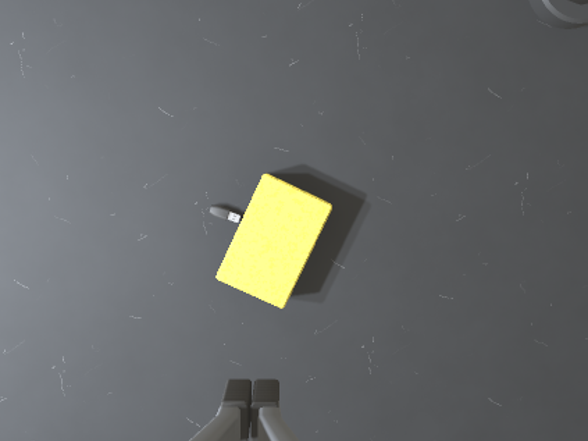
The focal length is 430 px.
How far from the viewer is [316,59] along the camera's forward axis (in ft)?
1.415

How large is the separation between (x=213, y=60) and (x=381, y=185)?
0.700 ft

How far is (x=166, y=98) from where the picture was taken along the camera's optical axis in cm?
43.0

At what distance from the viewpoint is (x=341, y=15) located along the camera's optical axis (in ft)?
1.402

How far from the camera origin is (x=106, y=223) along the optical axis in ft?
1.451

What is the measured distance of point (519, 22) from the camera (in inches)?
17.15

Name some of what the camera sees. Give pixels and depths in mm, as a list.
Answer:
- sponge (274, 241): 415 mm
- plug (224, 213): 436 mm

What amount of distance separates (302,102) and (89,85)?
0.703ft

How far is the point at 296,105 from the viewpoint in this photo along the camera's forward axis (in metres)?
0.436

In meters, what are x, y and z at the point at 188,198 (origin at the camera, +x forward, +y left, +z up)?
(0.443, 0.110, 0.023)

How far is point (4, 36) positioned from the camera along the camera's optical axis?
16.37 inches

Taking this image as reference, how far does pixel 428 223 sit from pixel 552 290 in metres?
0.156

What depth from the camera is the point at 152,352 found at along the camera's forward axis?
1.514 feet

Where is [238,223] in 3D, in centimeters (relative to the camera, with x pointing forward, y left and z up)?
(44.8, 5.9, -0.3)
